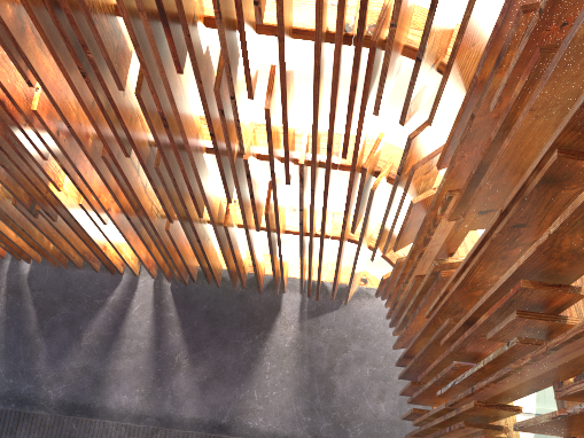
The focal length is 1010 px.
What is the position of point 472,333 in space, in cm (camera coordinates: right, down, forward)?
(71, 45, 399)

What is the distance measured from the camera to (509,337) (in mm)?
3633

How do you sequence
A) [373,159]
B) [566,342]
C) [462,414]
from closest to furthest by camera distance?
[566,342] < [462,414] < [373,159]

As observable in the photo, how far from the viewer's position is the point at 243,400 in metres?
8.39

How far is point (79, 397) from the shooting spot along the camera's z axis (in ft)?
27.6

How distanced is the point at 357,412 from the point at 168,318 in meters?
1.75

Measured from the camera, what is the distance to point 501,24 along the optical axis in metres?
2.84

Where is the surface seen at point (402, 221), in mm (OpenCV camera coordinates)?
(605, 14, 5502)

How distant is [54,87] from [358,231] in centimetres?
306

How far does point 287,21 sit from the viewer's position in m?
3.56

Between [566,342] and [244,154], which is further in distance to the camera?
[244,154]

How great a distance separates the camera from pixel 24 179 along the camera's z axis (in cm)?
605

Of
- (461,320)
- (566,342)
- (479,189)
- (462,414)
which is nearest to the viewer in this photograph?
(566,342)

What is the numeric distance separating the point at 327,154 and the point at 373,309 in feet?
13.2

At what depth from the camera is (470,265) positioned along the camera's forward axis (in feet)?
12.8

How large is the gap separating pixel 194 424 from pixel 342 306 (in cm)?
154

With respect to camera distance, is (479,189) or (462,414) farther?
(462,414)

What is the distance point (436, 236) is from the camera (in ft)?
16.0

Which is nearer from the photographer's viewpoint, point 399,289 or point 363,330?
point 399,289

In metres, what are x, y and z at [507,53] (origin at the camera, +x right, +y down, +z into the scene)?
(0.63, -0.49, 2.90)

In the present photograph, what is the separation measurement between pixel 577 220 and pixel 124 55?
229 cm

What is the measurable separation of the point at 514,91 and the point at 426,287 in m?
2.53

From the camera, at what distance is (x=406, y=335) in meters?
6.48
